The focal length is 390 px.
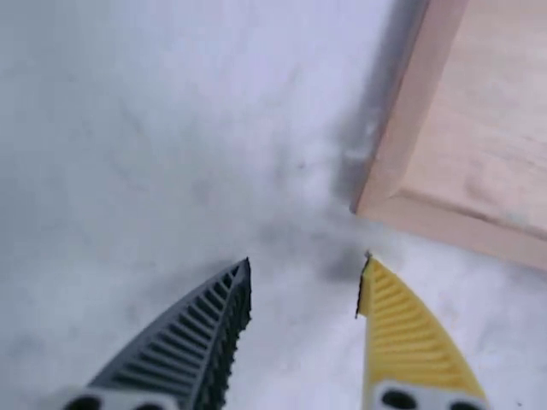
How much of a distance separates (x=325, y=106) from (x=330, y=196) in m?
0.03

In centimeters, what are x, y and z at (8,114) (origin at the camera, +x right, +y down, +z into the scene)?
(-7.9, -2.7, 11.5)

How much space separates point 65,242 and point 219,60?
0.07 m

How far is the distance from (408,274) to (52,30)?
0.420ft

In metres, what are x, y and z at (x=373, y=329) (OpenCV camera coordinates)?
(0.025, 0.031, 0.095)

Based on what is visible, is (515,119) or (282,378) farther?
(282,378)

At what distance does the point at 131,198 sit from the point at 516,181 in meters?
0.12

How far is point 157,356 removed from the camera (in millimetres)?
84

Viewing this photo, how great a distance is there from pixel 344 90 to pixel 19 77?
0.310ft

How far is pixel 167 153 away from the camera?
116mm

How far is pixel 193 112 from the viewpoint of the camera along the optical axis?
0.11m

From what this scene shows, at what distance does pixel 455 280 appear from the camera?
4.83 inches

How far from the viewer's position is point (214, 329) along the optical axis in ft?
0.31

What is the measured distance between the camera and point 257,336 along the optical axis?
0.422ft

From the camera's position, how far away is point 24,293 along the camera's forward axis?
12.7 centimetres

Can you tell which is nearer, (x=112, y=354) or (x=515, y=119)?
(x=515, y=119)

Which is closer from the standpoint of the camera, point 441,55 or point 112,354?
point 441,55

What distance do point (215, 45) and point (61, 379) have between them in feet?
0.40

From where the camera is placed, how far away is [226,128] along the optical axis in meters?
0.11

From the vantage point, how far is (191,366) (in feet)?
0.28

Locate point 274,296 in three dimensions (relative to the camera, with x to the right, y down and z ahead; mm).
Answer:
(0, 30, 126)
